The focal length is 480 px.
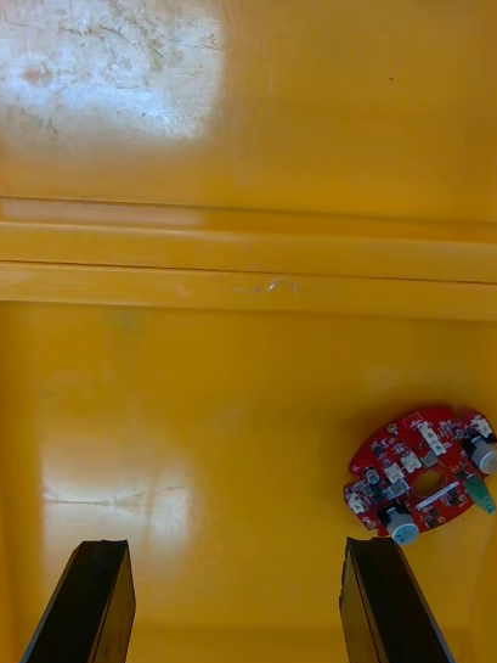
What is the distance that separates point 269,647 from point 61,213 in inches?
11.84

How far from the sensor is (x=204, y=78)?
218 millimetres

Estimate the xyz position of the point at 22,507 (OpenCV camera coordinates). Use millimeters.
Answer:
(-134, 105, 280)

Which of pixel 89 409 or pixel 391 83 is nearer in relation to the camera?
pixel 391 83

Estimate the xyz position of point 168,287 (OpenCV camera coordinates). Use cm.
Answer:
(-3.0, -1.7, 18.1)

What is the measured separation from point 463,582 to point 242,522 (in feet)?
0.498

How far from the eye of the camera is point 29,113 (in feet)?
0.719

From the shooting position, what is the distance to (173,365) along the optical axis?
25.7cm

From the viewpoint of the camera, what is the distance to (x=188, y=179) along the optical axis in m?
0.230

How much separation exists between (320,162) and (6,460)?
9.30 inches

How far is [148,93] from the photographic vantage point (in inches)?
8.62

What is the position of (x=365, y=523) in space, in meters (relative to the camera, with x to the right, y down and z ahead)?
(0.069, 0.113, 0.282)

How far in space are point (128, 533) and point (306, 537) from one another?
0.109m

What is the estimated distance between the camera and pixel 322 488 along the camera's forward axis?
284 mm

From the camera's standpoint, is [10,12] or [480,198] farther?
[480,198]

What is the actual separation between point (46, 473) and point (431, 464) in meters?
0.220

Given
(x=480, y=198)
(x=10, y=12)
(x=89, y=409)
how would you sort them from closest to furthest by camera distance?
(x=10, y=12)
(x=480, y=198)
(x=89, y=409)

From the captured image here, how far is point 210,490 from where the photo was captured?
0.281 m

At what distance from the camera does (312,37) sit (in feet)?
0.706

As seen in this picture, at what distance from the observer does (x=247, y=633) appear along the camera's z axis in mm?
313

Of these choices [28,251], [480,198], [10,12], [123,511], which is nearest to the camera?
[28,251]

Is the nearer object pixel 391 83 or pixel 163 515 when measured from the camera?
pixel 391 83

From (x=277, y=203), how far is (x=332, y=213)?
2.8 cm
